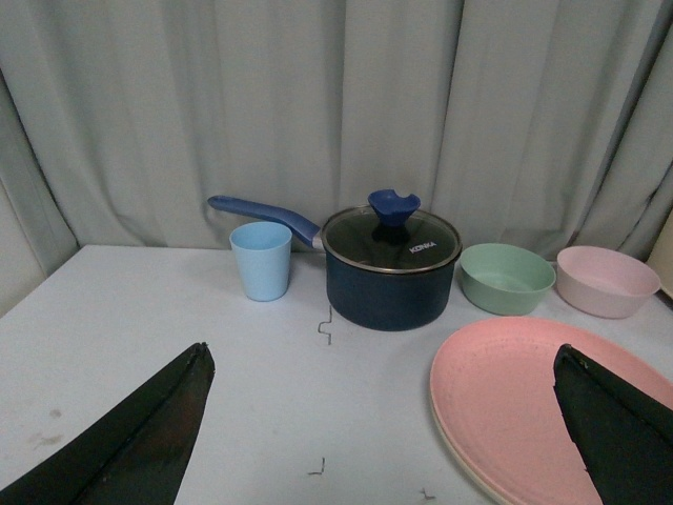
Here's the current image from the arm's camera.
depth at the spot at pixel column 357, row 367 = 45 cm
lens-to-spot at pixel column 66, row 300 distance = 54 cm
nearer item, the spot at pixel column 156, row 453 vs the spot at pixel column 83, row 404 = the spot at pixel column 156, row 453
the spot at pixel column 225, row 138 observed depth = 53 cm
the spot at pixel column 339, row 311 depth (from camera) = 52 cm
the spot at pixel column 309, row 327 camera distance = 50 cm
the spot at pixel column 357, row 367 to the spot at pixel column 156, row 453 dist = 38 cm
